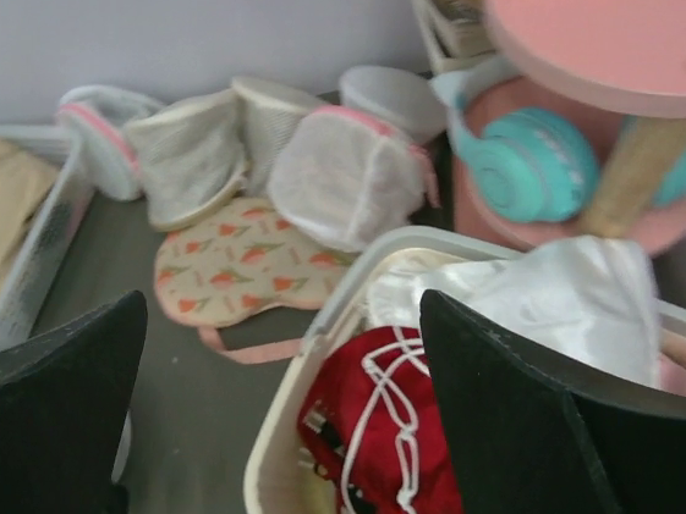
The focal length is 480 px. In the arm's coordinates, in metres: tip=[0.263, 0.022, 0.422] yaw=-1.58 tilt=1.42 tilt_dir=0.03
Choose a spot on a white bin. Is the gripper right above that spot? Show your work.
White bin: pixel (283, 493)
Spot straight below the gripper: (364, 429)
Offset right in the image ≈ -0.071 m
Offset up in the image ≈ -0.040 m
Image right, in the arm's axes = (cos(yaw), sin(yaw)) = (cos(-1.58), sin(-1.58)) = (-0.009, -1.000)
Image up, in the arm's axes = (-sin(yaw), cos(yaw)) = (1.000, -0.009)
Move = offset right × image right + offset up × image up = -0.071 × (-0.009, -1.000) + (-0.040) × (1.000, -0.009) = (-0.039, 0.071) m
New position = tip + move = (0.263, 0.022) + (-0.039, 0.071) = (0.224, 0.093) m
Distance to move = √((-0.039)² + 0.071²) = 0.081 m
Lined up (within 0.02 m)? 0.081 ≥ 0.02, so no
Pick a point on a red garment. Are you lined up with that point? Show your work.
Red garment: pixel (341, 390)
Spot straight below the gripper: (364, 429)
Offset right in the image ≈ -0.018 m
Offset up in the image ≈ 0.035 m
Image right, in the arm's axes = (cos(yaw), sin(yaw)) = (cos(-1.58), sin(-1.58)) = (-0.009, -1.000)
Image up, in the arm's axes = (-sin(yaw), cos(yaw)) = (1.000, -0.009)
Move = offset right × image right + offset up × image up = -0.018 × (-0.009, -1.000) + 0.035 × (1.000, -0.009) = (0.035, 0.018) m
New position = tip + move = (0.263, 0.022) + (0.035, 0.018) = (0.298, 0.040) m
Distance to move = √(0.035² + 0.018²) = 0.039 m
Lined up (within 0.02 m)? 0.039 ≥ 0.02, so no
